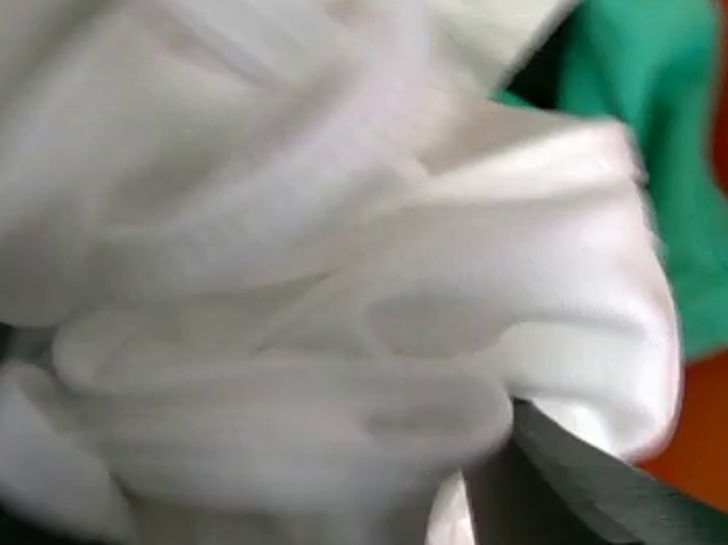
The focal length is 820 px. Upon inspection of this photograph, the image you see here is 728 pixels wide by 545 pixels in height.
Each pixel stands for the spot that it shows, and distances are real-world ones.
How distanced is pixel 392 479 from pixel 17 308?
0.172ft

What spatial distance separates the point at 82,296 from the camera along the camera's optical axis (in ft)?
0.33

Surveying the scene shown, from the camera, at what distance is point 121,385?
3.77 inches

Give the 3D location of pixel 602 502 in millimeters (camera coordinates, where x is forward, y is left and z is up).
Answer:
(86, -25, -24)

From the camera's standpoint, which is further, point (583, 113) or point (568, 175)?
point (583, 113)

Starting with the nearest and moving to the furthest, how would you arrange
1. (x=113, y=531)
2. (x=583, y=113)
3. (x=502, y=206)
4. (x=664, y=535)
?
1. (x=664, y=535)
2. (x=113, y=531)
3. (x=502, y=206)
4. (x=583, y=113)

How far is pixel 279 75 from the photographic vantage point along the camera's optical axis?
0.345ft

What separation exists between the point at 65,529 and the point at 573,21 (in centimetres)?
13.1

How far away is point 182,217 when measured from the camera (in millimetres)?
99

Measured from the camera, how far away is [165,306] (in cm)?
10.3

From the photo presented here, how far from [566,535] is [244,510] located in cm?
3.8

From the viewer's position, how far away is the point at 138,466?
94 mm

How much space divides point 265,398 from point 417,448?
0.02 meters

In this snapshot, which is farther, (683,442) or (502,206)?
(683,442)

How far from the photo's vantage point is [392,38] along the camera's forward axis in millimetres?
112

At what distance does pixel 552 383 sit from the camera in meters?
0.12

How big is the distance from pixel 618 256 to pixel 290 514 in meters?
0.06

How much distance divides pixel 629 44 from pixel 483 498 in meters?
0.09

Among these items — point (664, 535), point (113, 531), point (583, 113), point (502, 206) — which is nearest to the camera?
point (664, 535)

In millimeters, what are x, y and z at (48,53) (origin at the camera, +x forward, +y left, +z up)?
(102, 40, 28)

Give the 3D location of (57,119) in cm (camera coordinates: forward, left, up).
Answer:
(9.8, 3.7, 1.9)

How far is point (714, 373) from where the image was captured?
179 millimetres
